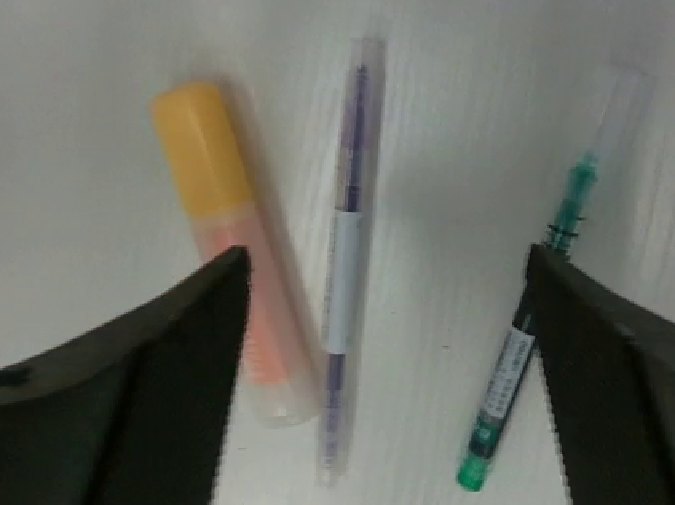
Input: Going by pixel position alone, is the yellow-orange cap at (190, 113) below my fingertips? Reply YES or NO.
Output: NO
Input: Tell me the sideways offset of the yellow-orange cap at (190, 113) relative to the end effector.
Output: 6cm to the left
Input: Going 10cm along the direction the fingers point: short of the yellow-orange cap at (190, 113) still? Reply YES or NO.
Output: NO
